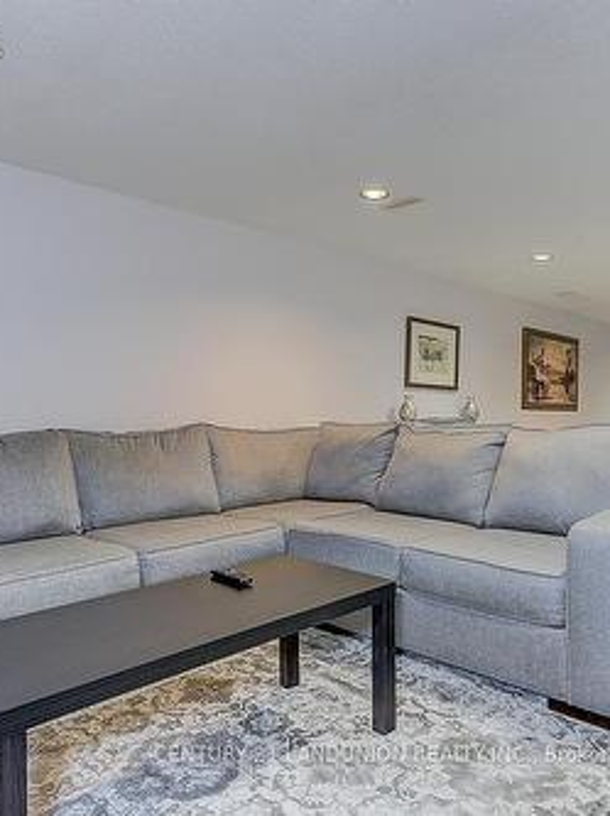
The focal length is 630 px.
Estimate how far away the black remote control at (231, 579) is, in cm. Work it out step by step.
Edge pixels: (210, 571), (253, 586)
Physical size across the line of sight: about 13.9 cm
Size in pixels = sqrt((253 - 210)^2 + (586 - 571)^2) = 46 px
Distance = focal length * physical size / size in pixels = 630 * 13.9 / 46 = 190.4 cm
